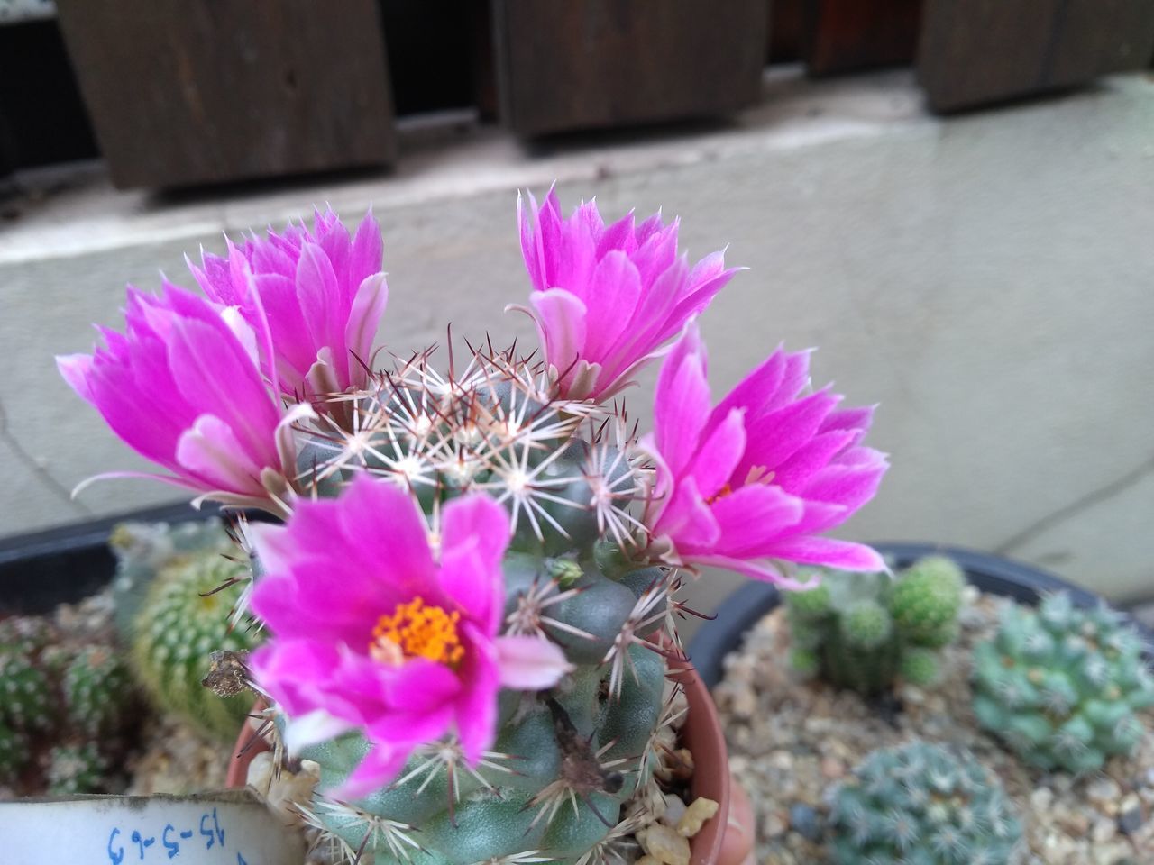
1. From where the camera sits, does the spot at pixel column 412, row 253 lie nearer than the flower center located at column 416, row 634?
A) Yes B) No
B
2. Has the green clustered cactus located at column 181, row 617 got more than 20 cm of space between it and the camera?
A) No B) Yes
B
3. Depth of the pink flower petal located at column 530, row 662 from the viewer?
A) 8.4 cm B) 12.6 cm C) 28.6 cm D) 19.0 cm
B
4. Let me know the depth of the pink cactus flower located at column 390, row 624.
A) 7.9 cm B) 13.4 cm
B
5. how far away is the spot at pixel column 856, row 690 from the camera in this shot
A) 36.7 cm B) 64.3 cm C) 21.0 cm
A
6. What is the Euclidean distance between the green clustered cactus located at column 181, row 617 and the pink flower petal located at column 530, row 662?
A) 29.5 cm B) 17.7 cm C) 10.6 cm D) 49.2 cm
B
